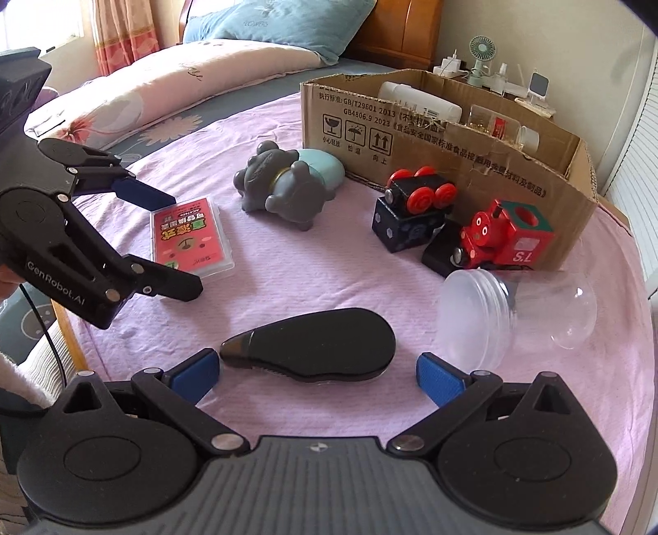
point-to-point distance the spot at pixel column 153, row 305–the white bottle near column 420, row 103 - 30.6cm
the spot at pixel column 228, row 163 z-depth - 28.2cm
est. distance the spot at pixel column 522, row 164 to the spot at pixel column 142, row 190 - 26.9cm
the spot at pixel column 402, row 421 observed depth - 13.2cm
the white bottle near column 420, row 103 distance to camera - 26.9cm
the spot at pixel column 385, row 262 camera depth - 19.7cm
